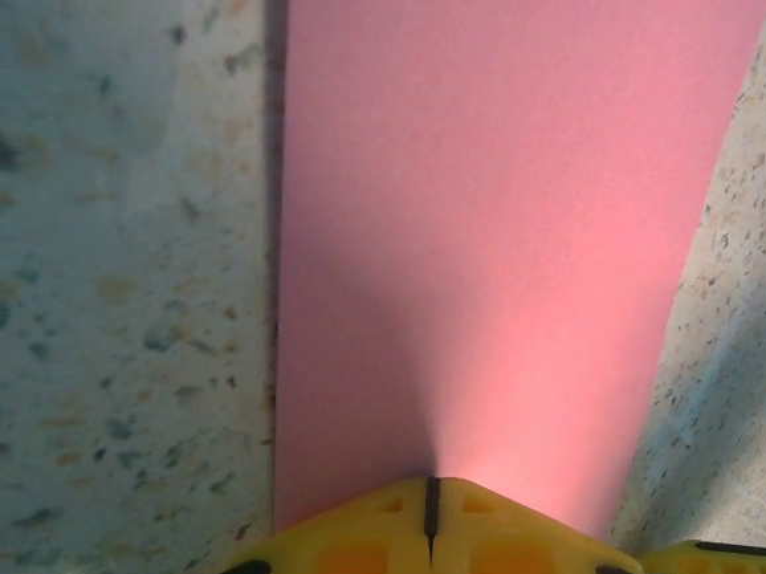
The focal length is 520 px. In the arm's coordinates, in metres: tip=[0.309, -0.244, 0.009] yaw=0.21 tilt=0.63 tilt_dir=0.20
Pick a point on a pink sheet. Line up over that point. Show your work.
Pink sheet: pixel (498, 162)
Spot straight below the gripper: (424, 500)
Gap right in the image ≈ 0.013 m
Gap up in the image ≈ 0.058 m
Image right, in the arm's axes = (cos(yaw), sin(yaw)) = (cos(0.21), sin(0.21)) = (0.978, 0.208)
Image up, in the arm's axes = (-sin(yaw), cos(yaw)) = (-0.208, 0.978)
Move = gap right × image right + gap up × image up = 0.013 × (0.978, 0.208) + 0.058 × (-0.208, 0.978) = (0.001, 0.059) m
Goal = tip + move = (0.309, -0.244) + (0.001, 0.059) = (0.310, -0.185) m
Distance to move = √(0.001² + 0.059²) = 0.059 m
Lined up before the move (within 0.02 m)? 0.059 ≥ 0.02, so no
